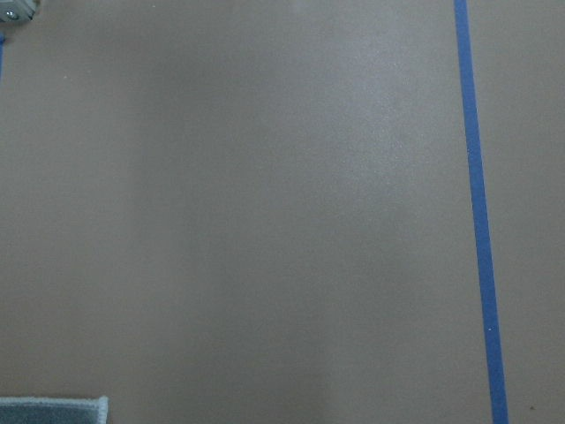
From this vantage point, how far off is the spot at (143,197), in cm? Its depth is about 32.1 centimetres.
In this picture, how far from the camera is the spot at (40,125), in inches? About 13.5 inches.
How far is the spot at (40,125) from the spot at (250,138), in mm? Straight line: 180 millimetres.
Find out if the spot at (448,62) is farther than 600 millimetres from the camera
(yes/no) No.
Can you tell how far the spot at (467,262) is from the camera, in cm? The depth is 29.1 centimetres.
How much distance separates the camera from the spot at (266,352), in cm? Its depth is about 28.7 centimetres.
